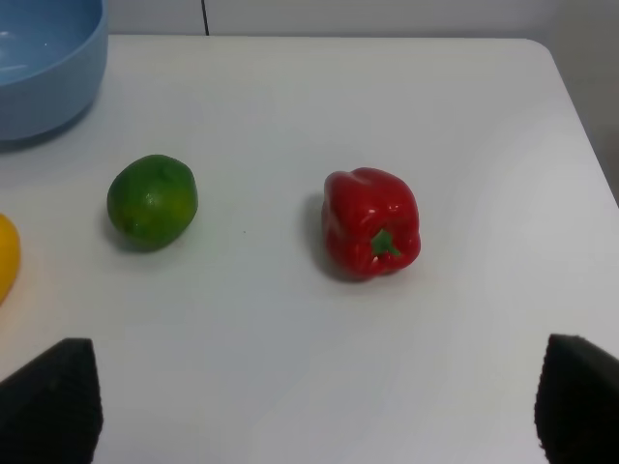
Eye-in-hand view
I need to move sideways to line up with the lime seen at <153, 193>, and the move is 120 mm to the left.
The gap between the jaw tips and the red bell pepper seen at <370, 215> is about 315 mm.
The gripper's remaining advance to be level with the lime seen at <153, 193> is 323 mm.
